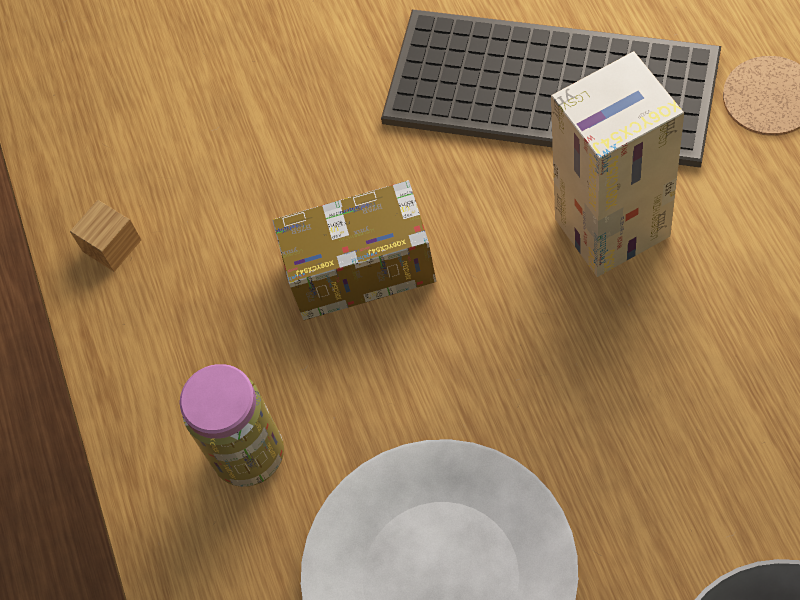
closer one (the block located at (105, 235), the box located at (615, 162)) - The box.
true distance the block located at (105, 235) to the coaster located at (764, 95) - 0.62 m.
the jar located at (231, 425) camera range - 1.11 m.
the coaster located at (764, 95) distance from viewpoint - 1.33 m.
camera depth of pixel (663, 473) - 1.18 m.
